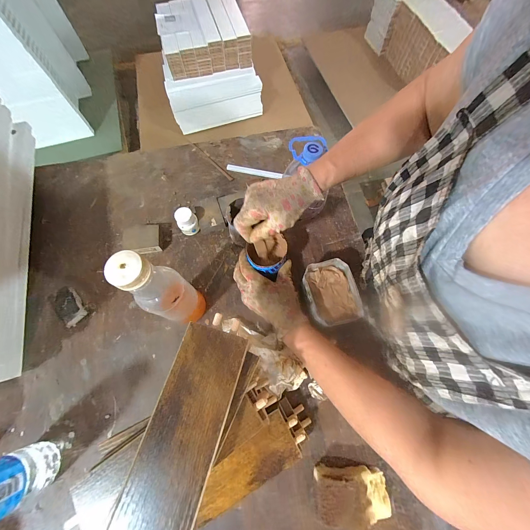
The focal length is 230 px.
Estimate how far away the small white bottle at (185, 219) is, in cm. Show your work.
Endpoints: (180, 207), (193, 235)
Physical span ≈ 6.2 cm
Span in the image = sqrt((193 - 180)^2 + (235 - 207)^2) = 31 px
Distance = focal length * physical span / span in the image = 230 * 6.2 / 31 = 46.0 cm
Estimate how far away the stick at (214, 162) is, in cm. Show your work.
Endpoints: (191, 143), (233, 180)
Physical span ≈ 13.1 cm
Span in the image = sqrt((233 - 191)^2 + (180 - 143)^2) = 56 px
Distance = focal length * physical span / span in the image = 230 * 13.1 / 56 = 53.8 cm
